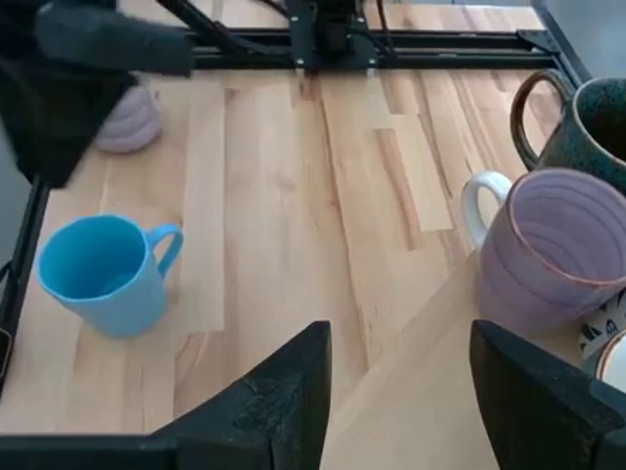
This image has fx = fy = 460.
If the purple mug near <562, 243> and the blue mug near <100, 271> swapped places, would the purple mug near <562, 243> end up farther left in the picture?
(a) no (b) yes

(b)

If the blue mug near <100, 271> were moved across to the opposite side of the gripper, which way would it go in the image, right or left?
(a) left (b) right

(b)

Stitching this image onto the left end of a panorama, would the purple mug near <562, 243> sit nearer the stitch line than the far edge?
(a) no (b) yes

(b)

